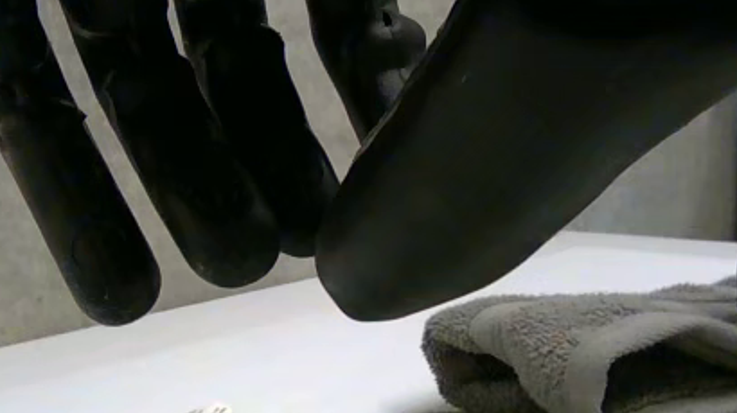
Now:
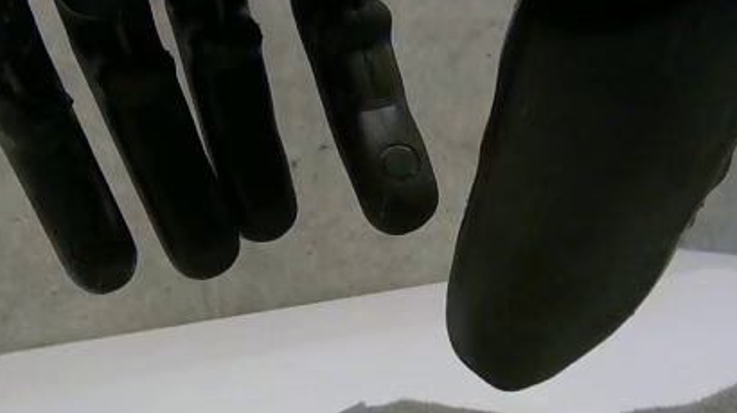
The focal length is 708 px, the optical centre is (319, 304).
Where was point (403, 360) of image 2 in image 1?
[270, 356]
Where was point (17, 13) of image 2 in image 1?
on the gripper
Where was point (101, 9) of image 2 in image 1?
on the gripper
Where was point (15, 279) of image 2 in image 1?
out of view
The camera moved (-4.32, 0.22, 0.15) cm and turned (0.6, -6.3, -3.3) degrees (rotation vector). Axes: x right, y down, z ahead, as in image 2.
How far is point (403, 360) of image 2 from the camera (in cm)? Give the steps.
Match in image 1: (270, 356)
Lens distortion: small
With the camera's turn undone = (270, 356) rotated by (-0.6, 6.3, 3.3) degrees = (345, 363)
Shift in x = 345 - 403 = -58 px
Pixels from centre = 345 - 319 = 26 px
Depth = (focal length × move right - pixels from centre × move ahead) / shift = (708 × (-4.32) - 26 × 0.15) / (-58) = (-3058.56 - 3.9) / (-58) = -3062.46 / (-58) = 52.8 cm
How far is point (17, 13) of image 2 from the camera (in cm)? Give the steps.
Match in image 1: it moves with the camera, so can't triangulate
Estimated depth ≈ 11.5 cm
